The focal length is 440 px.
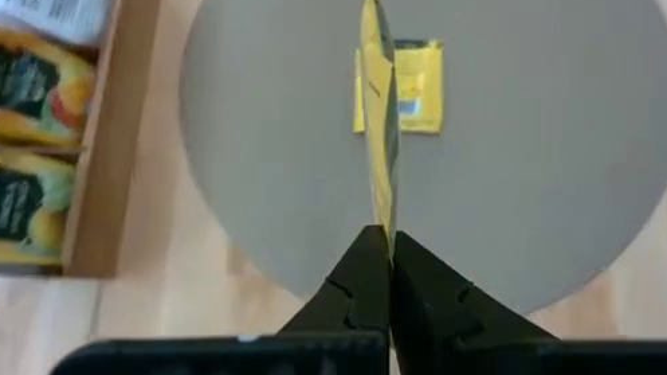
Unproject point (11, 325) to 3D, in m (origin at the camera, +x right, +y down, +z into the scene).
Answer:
(-0.230, 0.099, 0.321)

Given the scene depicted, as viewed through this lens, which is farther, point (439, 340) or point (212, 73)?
point (212, 73)

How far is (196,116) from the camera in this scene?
339 millimetres

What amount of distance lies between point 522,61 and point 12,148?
0.353 metres

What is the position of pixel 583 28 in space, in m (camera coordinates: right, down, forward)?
(0.191, -0.121, 0.318)

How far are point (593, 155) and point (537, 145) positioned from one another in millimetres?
39

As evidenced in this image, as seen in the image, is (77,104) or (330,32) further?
(330,32)

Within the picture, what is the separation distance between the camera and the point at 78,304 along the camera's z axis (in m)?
0.319

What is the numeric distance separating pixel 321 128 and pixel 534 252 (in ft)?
0.570

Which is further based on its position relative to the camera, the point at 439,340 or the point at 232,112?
the point at 232,112

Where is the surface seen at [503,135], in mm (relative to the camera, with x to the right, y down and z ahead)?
(124, -38, 309)

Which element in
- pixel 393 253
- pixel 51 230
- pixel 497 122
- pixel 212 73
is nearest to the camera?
pixel 393 253

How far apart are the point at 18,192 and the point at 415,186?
0.253 m

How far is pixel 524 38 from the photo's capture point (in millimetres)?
322

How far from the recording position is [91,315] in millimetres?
316

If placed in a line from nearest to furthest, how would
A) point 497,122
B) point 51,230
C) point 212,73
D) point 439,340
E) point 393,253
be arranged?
point 439,340
point 393,253
point 51,230
point 497,122
point 212,73

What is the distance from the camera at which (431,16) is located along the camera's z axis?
1.096ft

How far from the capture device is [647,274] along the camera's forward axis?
0.280m

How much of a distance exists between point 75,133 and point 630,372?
333 mm

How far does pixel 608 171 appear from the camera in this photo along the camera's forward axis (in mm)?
295

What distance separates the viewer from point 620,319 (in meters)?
0.276

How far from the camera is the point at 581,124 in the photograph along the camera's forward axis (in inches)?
11.97

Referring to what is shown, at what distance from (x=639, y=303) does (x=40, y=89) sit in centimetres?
41.6
